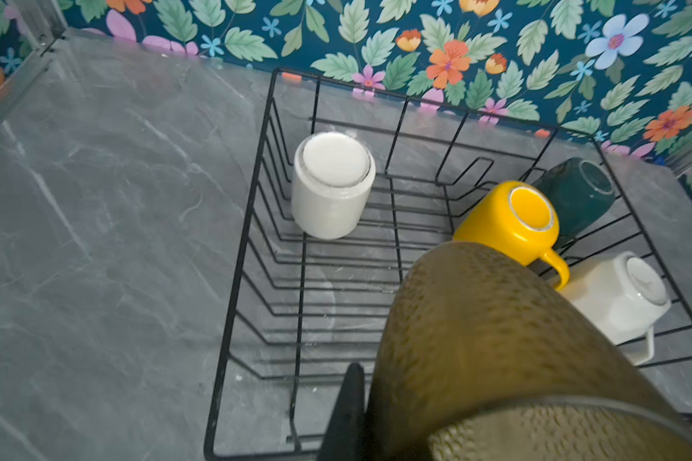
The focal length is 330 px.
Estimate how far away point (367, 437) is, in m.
0.07
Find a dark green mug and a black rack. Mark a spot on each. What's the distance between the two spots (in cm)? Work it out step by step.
Dark green mug: at (578, 187), depth ≈ 37.1 cm
Black rack: at (313, 289), depth ≈ 35.0 cm
Offset in the image plane ≈ 31.2 cm
Depth offset = 37.1 − 35.0 = 2.1 cm
Distance = √(offset in the image plane² + depth offset²) = √(31.2² + 2.1²) = 31.3 cm
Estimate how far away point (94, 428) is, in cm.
25.0
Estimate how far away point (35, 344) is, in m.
0.27
